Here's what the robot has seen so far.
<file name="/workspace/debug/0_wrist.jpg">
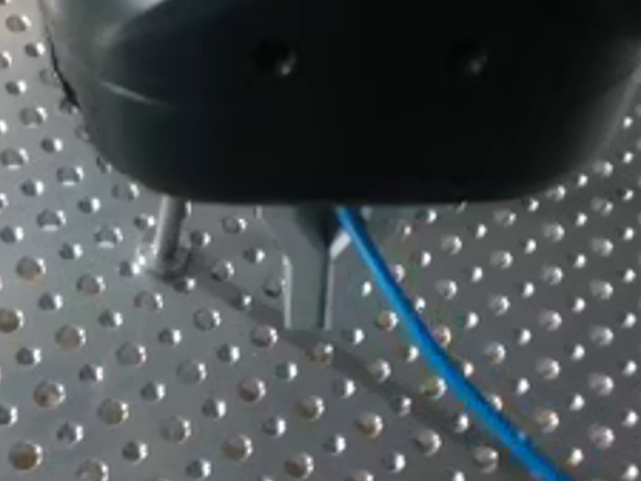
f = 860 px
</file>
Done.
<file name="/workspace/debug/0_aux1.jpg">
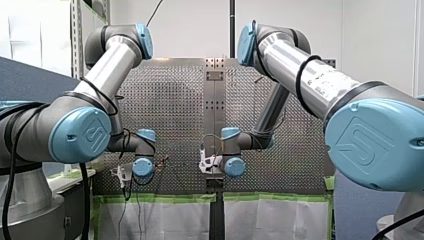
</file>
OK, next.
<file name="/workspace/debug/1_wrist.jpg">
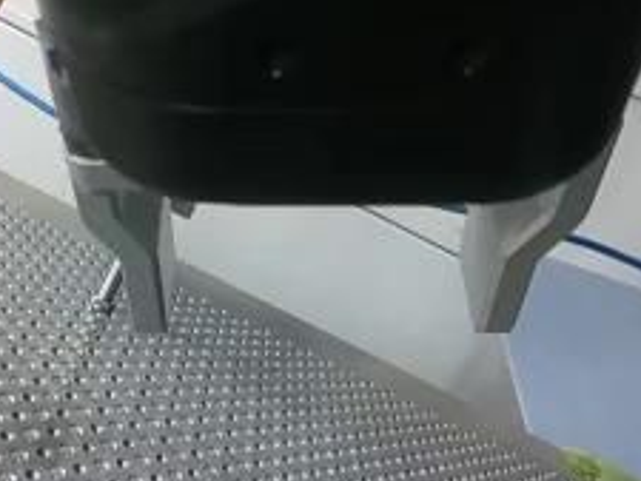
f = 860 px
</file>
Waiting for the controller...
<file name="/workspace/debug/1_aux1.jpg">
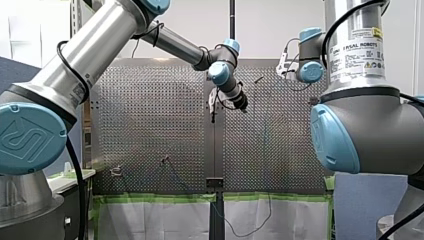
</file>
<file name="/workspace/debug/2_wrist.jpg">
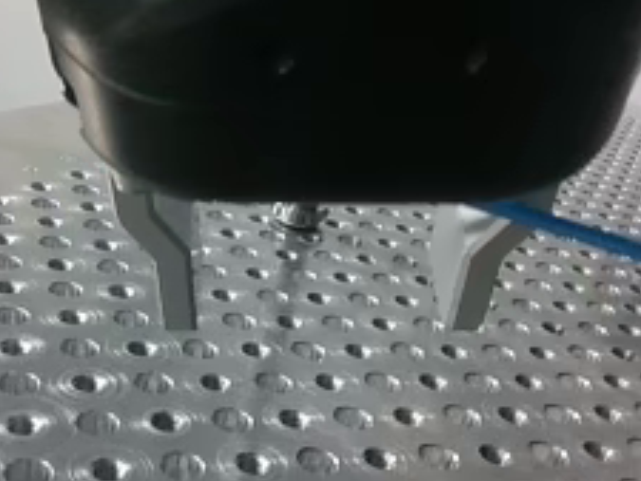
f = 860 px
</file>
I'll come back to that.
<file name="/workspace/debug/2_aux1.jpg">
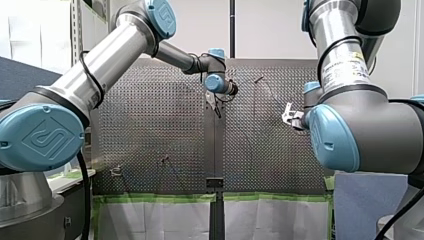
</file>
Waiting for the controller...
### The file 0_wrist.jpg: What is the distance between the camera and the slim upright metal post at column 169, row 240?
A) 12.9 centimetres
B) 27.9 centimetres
B

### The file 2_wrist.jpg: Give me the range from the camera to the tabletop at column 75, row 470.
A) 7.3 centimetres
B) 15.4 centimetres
B

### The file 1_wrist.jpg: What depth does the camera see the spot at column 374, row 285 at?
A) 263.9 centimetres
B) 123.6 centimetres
B

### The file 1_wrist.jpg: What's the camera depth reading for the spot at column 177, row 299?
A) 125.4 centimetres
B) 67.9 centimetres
B

